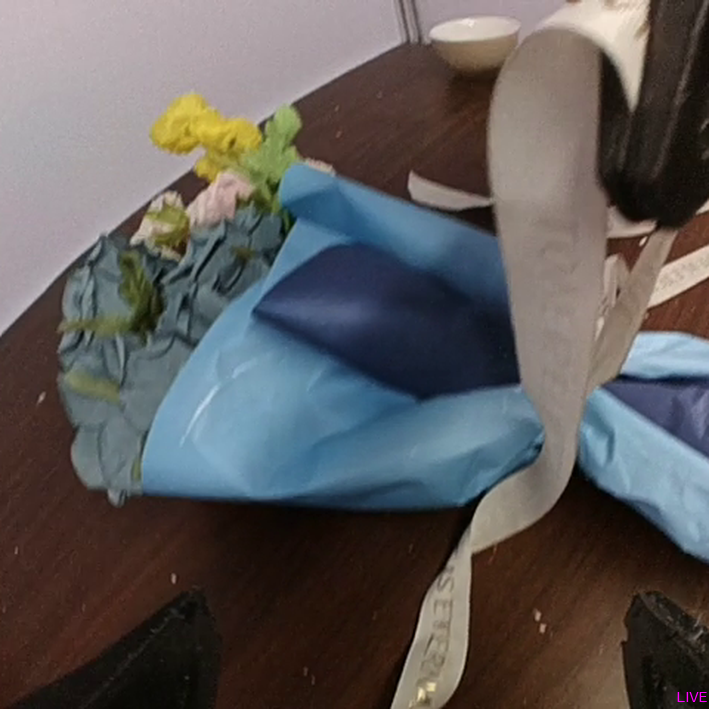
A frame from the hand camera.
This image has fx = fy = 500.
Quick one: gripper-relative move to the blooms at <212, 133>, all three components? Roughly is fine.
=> left: 18 centimetres; up: 12 centimetres; forward: 35 centimetres
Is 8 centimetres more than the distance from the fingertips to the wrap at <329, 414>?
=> no
